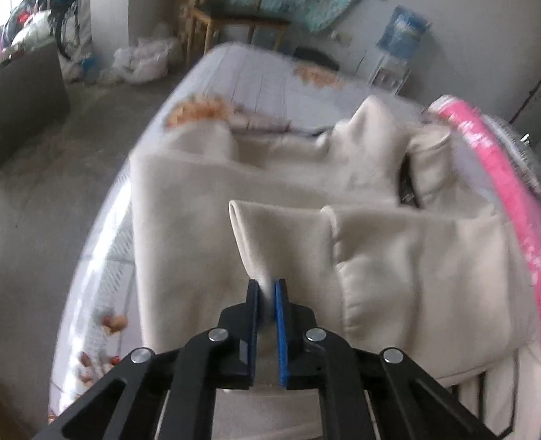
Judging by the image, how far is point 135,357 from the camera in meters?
0.061

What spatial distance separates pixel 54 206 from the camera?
603 mm

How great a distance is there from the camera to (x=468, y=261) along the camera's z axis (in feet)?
0.641

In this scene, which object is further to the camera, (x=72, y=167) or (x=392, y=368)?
(x=72, y=167)

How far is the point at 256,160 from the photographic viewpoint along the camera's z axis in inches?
8.06

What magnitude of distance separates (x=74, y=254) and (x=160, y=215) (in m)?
0.660

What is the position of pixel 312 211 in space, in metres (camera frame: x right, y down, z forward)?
(0.028, -0.005, 0.161)

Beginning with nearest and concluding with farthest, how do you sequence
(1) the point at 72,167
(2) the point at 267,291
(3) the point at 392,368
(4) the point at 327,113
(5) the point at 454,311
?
(3) the point at 392,368
(2) the point at 267,291
(5) the point at 454,311
(4) the point at 327,113
(1) the point at 72,167

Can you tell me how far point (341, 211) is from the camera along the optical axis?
16.7cm

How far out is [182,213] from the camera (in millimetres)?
145

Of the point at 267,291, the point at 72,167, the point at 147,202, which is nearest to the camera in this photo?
the point at 267,291

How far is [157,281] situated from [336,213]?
0.119m

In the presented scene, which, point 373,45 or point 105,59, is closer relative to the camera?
point 105,59

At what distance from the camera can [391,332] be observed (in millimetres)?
135

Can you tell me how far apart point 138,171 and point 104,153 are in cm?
83.3

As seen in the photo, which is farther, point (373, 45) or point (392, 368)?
point (373, 45)

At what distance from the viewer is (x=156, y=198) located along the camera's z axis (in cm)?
14.4

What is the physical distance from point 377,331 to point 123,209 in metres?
0.194

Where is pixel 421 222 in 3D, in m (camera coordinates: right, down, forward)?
(0.138, 0.002, 0.199)

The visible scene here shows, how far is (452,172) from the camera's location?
26.0 cm

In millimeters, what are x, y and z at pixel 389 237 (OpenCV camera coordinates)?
(93, 13, 179)

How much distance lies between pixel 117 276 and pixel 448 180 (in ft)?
1.162

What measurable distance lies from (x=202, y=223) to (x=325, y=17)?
1774 mm
